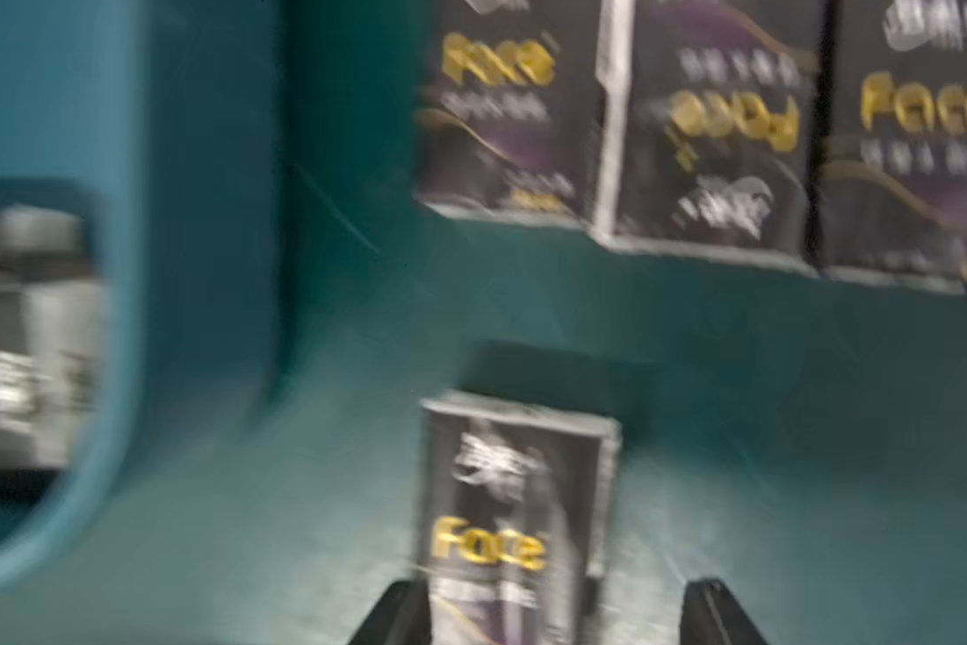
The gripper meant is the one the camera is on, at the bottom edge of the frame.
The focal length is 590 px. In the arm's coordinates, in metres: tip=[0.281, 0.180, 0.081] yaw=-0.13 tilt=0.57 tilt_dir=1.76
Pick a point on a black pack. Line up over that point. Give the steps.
Black pack: at (935, 168)
Going straight down, the gripper lands at: (569, 541)
Offset right in the picture: about 0.078 m
Offset up in the picture: about 0.078 m
Picture right, in the arm's axes = (cos(yaw), sin(yaw)) = (cos(-0.13), sin(-0.13)) = (0.992, -0.130)
Picture up, in the arm's axes = (-sin(yaw), cos(yaw)) = (0.130, 0.992)
Move = offset right * picture right + offset up * picture up = 0.078 * (0.992, -0.130) + 0.078 * (0.130, 0.992) = (0.088, 0.067) m
Goal = tip + move = (0.281, 0.180) + (0.088, 0.067) = (0.369, 0.247) m
Length of the move = sqrt(0.088^2 + 0.067^2) = 0.111 m
Lined up already (within 0.02 m)? 0.111 >= 0.02, so no
